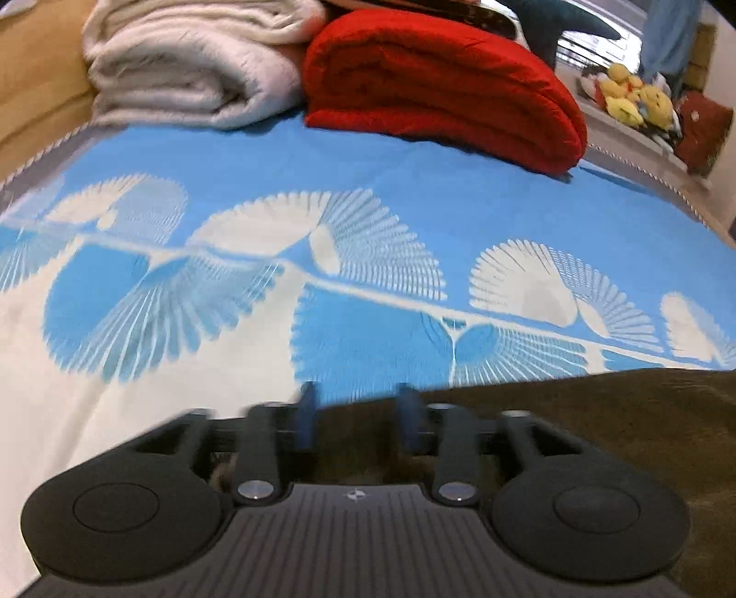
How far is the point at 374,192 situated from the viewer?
1.398 ft

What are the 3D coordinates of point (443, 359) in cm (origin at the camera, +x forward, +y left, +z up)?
(26.4, -6.5, -3.9)

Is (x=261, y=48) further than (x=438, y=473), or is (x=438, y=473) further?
(x=261, y=48)

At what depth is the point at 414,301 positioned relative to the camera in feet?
1.00

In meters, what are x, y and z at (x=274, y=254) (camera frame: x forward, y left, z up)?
(0.321, 0.084, 0.054)

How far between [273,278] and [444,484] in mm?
263

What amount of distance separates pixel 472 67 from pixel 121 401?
64.4 cm

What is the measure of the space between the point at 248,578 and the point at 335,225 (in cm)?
35.3

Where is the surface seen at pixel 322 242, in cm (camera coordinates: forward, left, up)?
(34.2, 3.9, 6.9)

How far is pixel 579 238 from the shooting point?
1.438 feet

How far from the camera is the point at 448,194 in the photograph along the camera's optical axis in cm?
45.4

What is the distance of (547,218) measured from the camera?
1.514ft

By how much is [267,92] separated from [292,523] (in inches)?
24.90

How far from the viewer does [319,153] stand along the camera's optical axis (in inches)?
19.67

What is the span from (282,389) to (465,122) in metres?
0.57

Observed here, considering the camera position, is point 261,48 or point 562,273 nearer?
point 562,273

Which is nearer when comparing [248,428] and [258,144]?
[248,428]

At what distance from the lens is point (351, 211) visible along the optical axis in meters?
0.39

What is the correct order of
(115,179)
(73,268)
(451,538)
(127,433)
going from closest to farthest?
(451,538)
(127,433)
(73,268)
(115,179)

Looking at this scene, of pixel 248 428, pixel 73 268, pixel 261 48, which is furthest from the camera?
pixel 261 48

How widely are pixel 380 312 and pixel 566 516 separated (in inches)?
9.73

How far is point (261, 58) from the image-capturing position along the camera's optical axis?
472mm

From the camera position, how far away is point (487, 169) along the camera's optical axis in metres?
0.55
